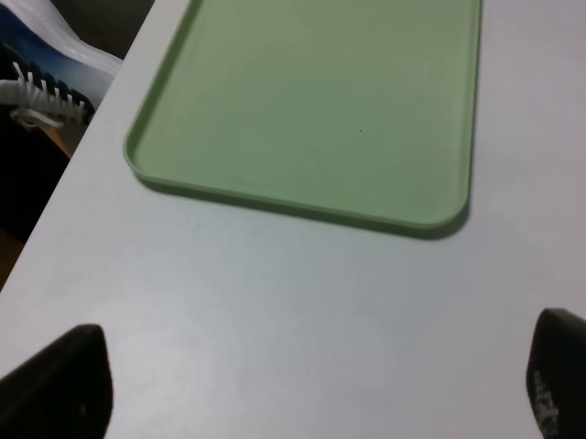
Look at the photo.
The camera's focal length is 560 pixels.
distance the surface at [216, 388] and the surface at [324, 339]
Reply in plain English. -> Straight line: 2.9 inches.
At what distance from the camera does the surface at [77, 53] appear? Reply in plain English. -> The camera is 28.5 inches from the surface at [77, 53].
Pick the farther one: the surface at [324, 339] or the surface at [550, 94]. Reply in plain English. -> Looks like the surface at [550, 94].
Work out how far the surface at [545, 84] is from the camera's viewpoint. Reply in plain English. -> Roughly 18.4 inches.
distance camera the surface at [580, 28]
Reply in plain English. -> It's roughly 19.9 inches from the lens.
